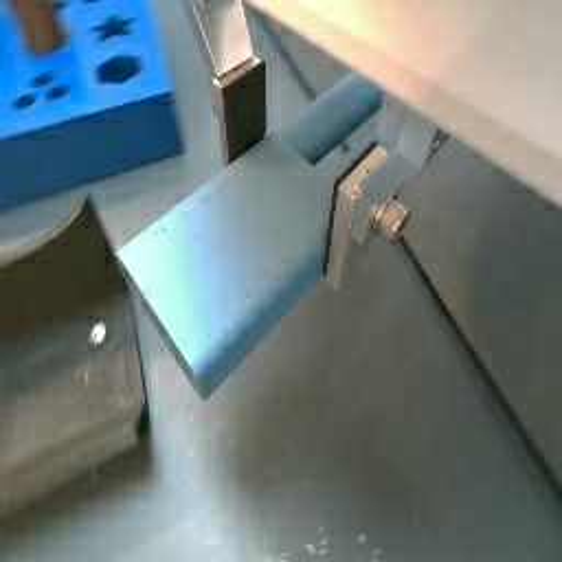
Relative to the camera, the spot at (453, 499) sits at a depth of 7.4 in.
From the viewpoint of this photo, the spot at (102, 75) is 12.7 in away.
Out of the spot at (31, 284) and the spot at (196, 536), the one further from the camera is the spot at (31, 284).
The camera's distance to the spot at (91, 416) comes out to 8.2 in.
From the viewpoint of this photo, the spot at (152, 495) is 7.6 in away.
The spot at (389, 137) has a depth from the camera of 4.6 in.
